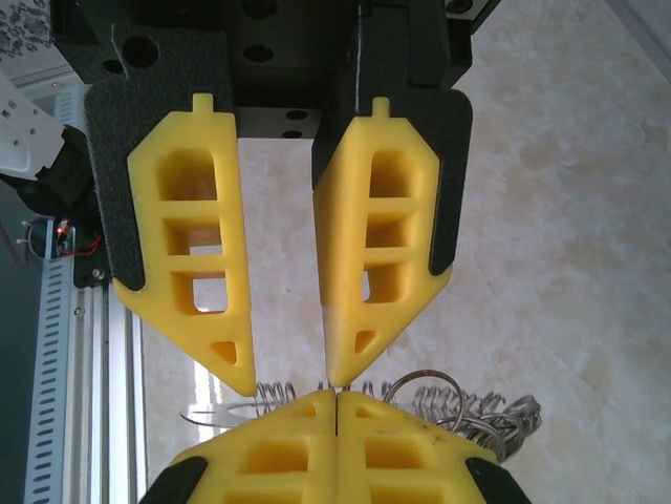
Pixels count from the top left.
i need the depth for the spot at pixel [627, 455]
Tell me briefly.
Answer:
Roughly 36.9 cm.
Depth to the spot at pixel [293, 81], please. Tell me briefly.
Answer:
Its depth is about 10.7 cm.
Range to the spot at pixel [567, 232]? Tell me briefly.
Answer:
It's about 45.8 cm away.
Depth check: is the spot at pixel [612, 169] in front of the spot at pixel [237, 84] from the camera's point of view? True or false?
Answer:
false
